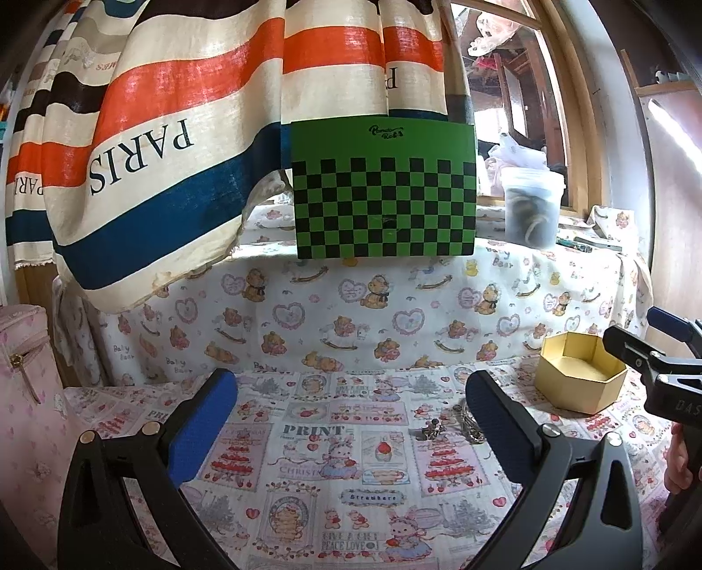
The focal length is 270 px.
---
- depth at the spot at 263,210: 37.0 cm
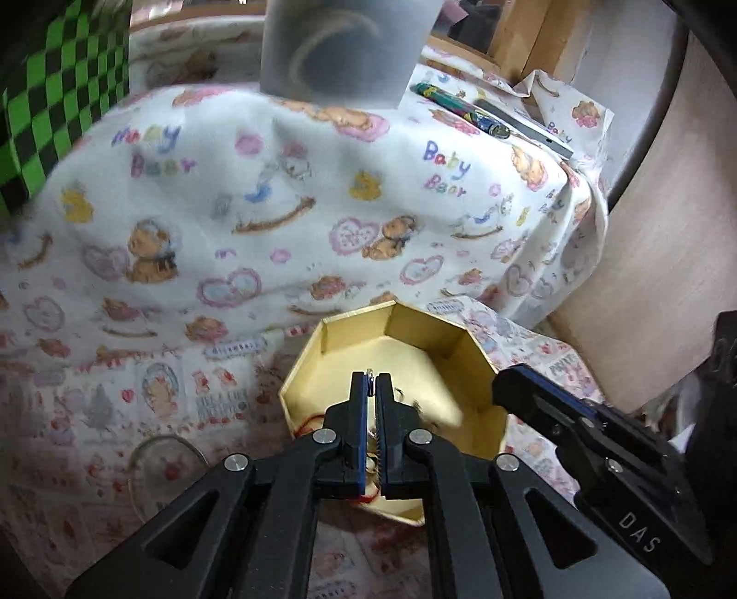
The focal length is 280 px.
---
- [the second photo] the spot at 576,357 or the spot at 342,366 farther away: the spot at 576,357
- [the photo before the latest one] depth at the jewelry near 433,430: 21.0 cm
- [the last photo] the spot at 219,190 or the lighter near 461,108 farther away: the lighter near 461,108
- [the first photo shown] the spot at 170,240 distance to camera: 23.0 cm
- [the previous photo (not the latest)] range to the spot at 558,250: 28.3 cm
